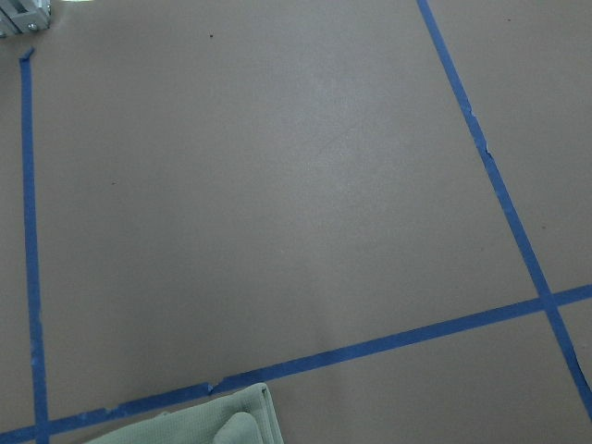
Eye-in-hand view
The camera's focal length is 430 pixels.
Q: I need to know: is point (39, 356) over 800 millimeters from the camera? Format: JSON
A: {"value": false}
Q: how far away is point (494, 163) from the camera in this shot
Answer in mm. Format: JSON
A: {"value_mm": 370}
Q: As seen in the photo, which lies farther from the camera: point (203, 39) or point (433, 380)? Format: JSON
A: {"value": "point (203, 39)"}
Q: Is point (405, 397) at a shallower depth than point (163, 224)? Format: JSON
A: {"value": true}
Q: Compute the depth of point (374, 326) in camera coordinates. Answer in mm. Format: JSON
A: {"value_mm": 329}
